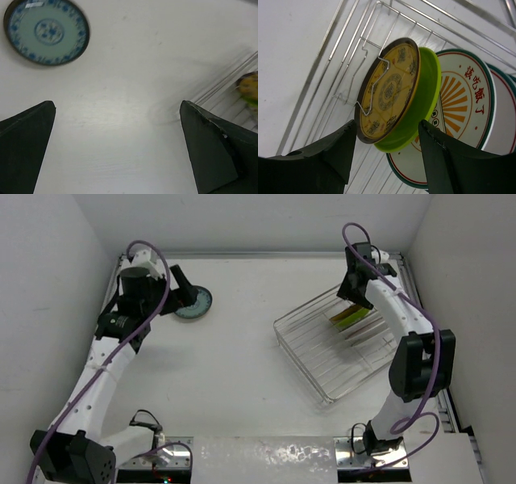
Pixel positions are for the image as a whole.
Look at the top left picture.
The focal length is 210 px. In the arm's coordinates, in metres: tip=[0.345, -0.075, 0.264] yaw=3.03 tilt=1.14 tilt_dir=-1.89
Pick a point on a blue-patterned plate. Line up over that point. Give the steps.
Blue-patterned plate: at (46, 29)
Where the gripper would land: (64, 118)
Gap right in the picture ≈ -0.044 m
Gap up in the picture ≈ 0.164 m
Picture right, in the arm's axes = (cos(yaw), sin(yaw)) = (cos(3.03), sin(3.03)) = (-0.994, 0.111)
Picture up, in the arm's axes = (-sin(yaw), cos(yaw)) = (-0.111, -0.994)
Move = gap right × picture right + gap up × picture up = -0.044 × (-0.994, 0.111) + 0.164 × (-0.111, -0.994) = (0.026, -0.168) m
Goal = tip + move = (0.345, -0.075) + (0.026, -0.168) = (0.371, -0.243) m
Distance to move = √(0.026² + (-0.168)²) = 0.170 m
Already lined up (within 0.02 m)? 0.170 ≥ 0.02, so no
